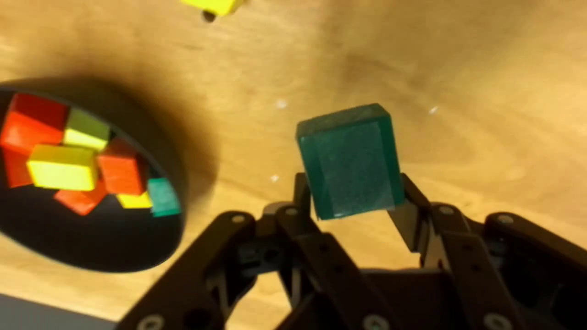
Tell me the distance between the camera and the spot at pixel x=185, y=71.
around 246 millimetres

From this vantage point, how far off is the spot at pixel x=102, y=250?
around 298 millimetres

what depth is the spot at pixel x=421, y=277 at
around 93 millimetres

Calculate the distance from the spot at pixel x=353, y=137 to the spot at pixel x=148, y=199.
around 222 millimetres

What is the distance between the spot at pixel x=421, y=277 and the spot at pixel x=102, y=250, measured point to point?
around 293 millimetres

how much deeper in the frame is the spot at pixel x=383, y=246 than the spot at pixel x=353, y=137
around 205 millimetres

